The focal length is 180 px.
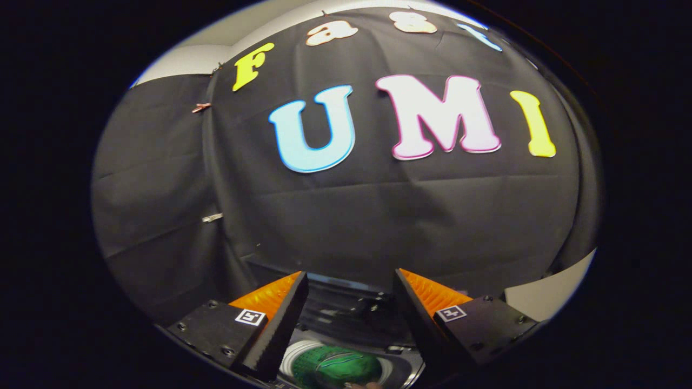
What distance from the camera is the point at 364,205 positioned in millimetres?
571

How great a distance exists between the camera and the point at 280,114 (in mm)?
564

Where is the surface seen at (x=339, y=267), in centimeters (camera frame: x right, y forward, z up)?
(-4.7, 66.6, -30.2)

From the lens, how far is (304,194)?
624 millimetres

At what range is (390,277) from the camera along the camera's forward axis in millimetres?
612

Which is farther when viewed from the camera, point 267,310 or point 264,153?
point 264,153

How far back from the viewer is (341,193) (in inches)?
22.90

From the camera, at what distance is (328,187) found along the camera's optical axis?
0.590 m

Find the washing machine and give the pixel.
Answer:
(397,370)

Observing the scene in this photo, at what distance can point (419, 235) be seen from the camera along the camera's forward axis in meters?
0.541

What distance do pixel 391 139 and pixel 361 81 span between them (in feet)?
0.852

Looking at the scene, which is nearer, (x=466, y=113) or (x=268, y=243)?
(x=466, y=113)

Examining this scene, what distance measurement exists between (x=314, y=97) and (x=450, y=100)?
0.458 m

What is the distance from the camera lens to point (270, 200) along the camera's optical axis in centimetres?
67.7

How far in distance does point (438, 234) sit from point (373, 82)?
1.992 feet

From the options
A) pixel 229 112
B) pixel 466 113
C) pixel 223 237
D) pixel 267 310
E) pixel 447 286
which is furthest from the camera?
pixel 223 237

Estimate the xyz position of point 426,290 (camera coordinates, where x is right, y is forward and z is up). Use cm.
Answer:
(5.5, 10.4, -7.4)

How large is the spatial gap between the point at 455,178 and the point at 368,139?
0.299 meters
